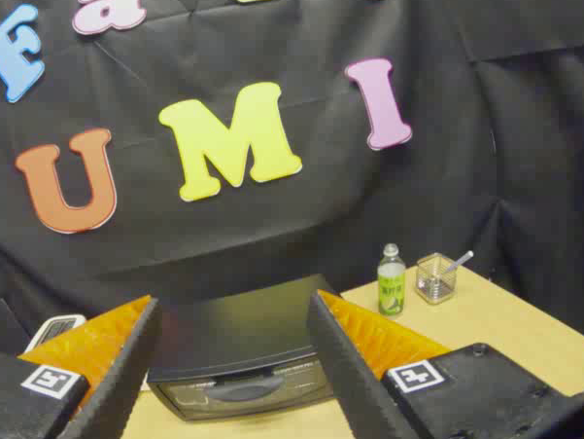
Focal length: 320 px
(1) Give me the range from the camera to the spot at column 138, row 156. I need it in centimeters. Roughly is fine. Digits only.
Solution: 80
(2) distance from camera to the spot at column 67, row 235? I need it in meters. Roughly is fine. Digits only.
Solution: 0.77
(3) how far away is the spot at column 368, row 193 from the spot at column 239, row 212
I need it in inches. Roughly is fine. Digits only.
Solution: 16
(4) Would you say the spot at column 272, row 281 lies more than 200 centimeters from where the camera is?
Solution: No
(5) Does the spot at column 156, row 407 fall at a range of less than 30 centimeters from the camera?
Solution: No
